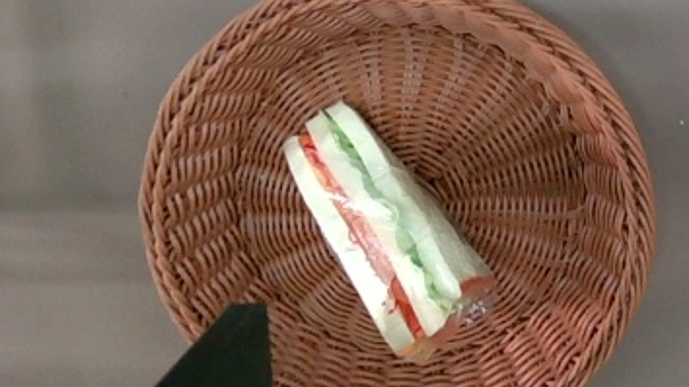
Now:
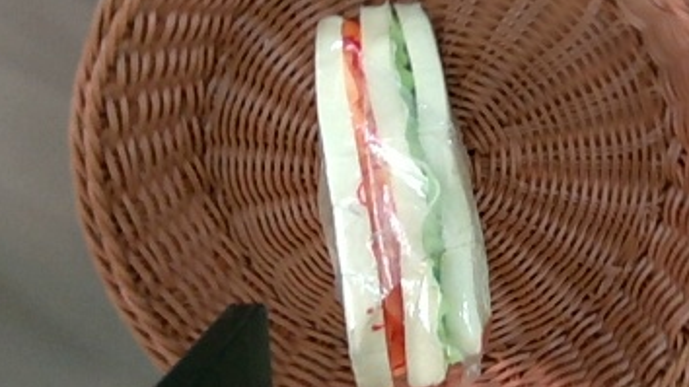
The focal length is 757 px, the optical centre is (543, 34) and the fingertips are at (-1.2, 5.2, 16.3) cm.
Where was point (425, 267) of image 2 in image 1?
[406, 260]
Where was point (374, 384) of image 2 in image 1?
[403, 343]
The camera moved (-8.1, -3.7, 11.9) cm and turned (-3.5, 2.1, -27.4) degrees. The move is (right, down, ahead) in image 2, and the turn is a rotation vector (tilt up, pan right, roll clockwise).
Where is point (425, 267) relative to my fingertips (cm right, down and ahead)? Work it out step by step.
Match in image 1: (406, 260)
Lens distortion: small
Without the rotation = (406, 260) rotated by (3.5, -2.1, 27.4) degrees = (302, 120)
Disparity in y = 120 - 267 = -147 px
Pixels from centre = 120 - 34 = 86 px
Depth = (focal length × move down - pixels from centre × move ahead) / disparity = (757 × (-3.7) - 86 × 11.9) / (-147) = (-2800.9 - 1023.4) / (-147) = -3824.3 / (-147) = 26.0 cm
Right of the camera = (x - centre x) × depth / focal length = (425 - 543) × 26.0 / 757 = -4.1 cm
Down from the camera = (y - centre y) × depth / focal length = (267 - 34) × 26.0 / 757 = 8.0 cm
Offset = (right, down, depth) - fingertips = (-4.1, 8.0, 26.0) - (-1.2, 5.2, 16.3) = (-2.9, 2.8, 9.7) cm
If I closed now, would that point be between the fingertips? no
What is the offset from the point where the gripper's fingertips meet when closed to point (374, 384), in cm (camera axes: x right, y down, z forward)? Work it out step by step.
Match in image 1: (403, 343)
Lens distortion: small
Without the rotation = (403, 343) rotated by (3.5, -2.1, 27.4) degrees = (263, 191)
Disparity in y = 191 - 384 = -193 px
Pixels from centre = 191 - 34 = 157 px
Depth = (focal length × move down - pixels from centre × move ahead) / disparity = (757 × (-3.7) - 157 × 11.9) / (-193) = (-2800.9 - 1868.3) / (-193) = -4669.2 / (-193) = 24.2 cm
Right of the camera = (x - centre x) × depth / focal length = (374 - 543) × 24.2 / 757 = -5.4 cm
Down from the camera = (y - centre y) × depth / focal length = (384 - 34) × 24.2 / 757 = 11.2 cm
Offset = (right, down, depth) - fingertips = (-5.4, 11.2, 24.2) - (-1.2, 5.2, 16.3) = (-4.2, 6.0, 7.9) cm
If I closed now, would that point be between the fingertips? no
